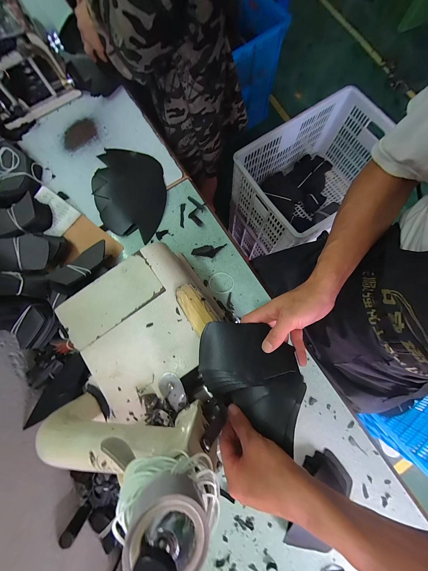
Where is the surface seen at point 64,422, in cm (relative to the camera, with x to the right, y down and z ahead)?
(-17.2, 15.7, 23.3)

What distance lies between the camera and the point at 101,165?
1.781 feet

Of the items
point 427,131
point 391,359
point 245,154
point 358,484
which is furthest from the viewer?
point 245,154

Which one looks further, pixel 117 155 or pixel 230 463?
pixel 117 155

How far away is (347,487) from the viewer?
0.38 m

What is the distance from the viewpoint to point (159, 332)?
0.34 meters

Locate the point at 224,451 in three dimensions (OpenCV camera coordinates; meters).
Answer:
(0.013, 0.214, 0.261)

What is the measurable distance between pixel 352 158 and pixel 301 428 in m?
1.11

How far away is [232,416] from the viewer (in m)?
0.28

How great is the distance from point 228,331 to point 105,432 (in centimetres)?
18.8

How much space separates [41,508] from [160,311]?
37.2 centimetres

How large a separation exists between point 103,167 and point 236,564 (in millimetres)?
927

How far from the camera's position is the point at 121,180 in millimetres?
520

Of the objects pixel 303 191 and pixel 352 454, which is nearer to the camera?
pixel 352 454

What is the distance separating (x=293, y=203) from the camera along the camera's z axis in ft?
3.26

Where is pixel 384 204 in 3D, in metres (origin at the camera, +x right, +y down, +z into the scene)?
(0.235, -0.111, 0.279)

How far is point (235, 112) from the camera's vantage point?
0.81m

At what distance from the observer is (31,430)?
37.8cm

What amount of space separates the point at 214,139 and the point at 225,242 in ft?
1.54

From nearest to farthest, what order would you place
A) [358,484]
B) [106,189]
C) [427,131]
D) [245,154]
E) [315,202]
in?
[427,131] → [358,484] → [106,189] → [245,154] → [315,202]

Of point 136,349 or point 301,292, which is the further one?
point 136,349

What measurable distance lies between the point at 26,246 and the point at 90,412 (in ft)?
1.25

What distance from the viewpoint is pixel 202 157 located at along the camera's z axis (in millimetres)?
777
